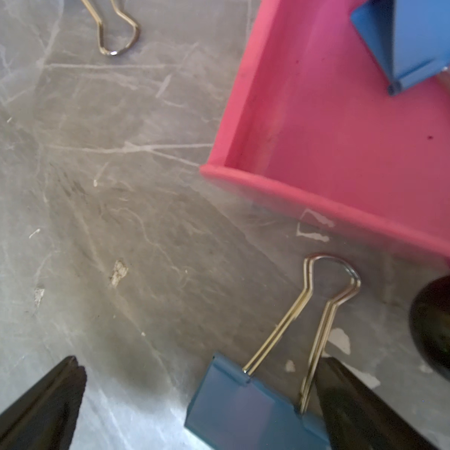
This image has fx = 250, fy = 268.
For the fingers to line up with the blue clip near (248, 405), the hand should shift 2.1 centimeters to the right.
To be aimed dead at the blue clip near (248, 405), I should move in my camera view down.
